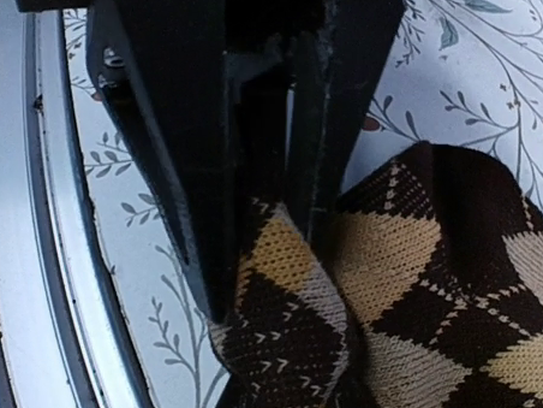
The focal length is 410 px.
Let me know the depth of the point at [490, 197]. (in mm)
116

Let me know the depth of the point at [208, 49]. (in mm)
63

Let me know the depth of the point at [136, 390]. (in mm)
104

